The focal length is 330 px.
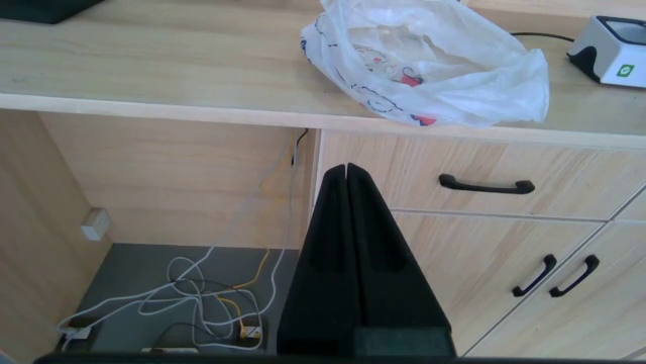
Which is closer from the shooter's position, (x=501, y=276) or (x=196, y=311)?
(x=501, y=276)

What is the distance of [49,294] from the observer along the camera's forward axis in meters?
0.95

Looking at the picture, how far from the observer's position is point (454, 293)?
2.073 ft

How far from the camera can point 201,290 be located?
3.735ft

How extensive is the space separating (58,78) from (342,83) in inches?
12.60

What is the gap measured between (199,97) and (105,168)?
81.8 centimetres

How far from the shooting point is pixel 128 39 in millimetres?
461

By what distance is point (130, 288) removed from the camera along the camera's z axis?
1.12m

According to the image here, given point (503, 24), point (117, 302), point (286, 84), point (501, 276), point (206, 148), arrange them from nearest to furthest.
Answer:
1. point (286, 84)
2. point (501, 276)
3. point (503, 24)
4. point (206, 148)
5. point (117, 302)

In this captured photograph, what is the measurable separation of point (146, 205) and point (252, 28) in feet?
2.68

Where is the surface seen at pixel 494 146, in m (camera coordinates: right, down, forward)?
(0.203, -0.048, 0.396)

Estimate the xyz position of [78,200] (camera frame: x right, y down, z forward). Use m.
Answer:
(-0.769, 0.043, 1.038)

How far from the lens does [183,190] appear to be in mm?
1066

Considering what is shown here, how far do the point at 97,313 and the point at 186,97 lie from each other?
103.6cm

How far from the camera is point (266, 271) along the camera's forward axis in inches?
47.38

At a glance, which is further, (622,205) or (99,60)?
(622,205)

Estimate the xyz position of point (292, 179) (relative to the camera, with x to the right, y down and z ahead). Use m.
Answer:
(-0.097, -0.023, 1.042)

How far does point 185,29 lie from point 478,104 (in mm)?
432

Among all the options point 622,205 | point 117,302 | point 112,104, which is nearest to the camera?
point 112,104

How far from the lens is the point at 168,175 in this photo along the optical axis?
102.1cm

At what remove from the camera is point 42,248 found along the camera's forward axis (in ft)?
3.01

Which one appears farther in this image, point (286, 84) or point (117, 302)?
point (117, 302)

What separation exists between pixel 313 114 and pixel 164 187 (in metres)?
0.86
